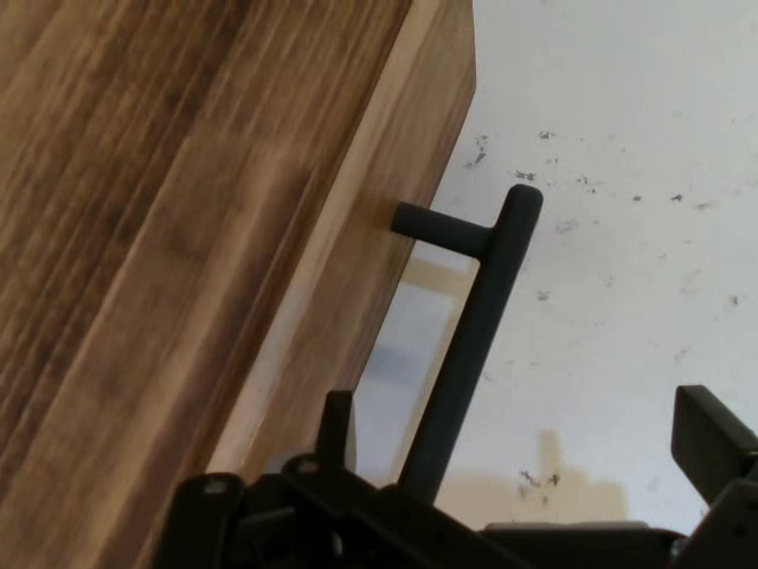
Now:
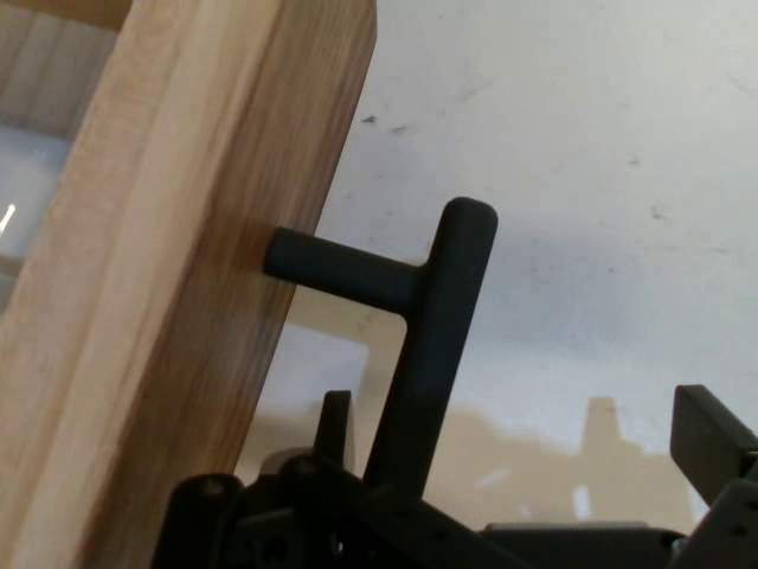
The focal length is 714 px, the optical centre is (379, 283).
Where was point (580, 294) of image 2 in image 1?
out of view
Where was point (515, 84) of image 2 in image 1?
out of view
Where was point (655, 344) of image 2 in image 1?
out of view
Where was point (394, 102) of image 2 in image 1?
[699, 185]
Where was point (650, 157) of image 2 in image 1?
out of view
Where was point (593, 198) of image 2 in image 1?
out of view
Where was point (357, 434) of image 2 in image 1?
hidden
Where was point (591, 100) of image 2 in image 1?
out of view
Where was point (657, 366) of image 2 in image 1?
out of view
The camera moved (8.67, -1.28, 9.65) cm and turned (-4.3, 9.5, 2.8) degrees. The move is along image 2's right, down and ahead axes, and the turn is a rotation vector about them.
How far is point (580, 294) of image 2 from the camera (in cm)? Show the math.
Same point in image 1: out of view, so can't triangulate
Estimated depth ≈ 25.1 cm
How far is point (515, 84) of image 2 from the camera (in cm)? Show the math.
Same point in image 1: out of view, so can't triangulate
Estimated depth ≈ 27.0 cm
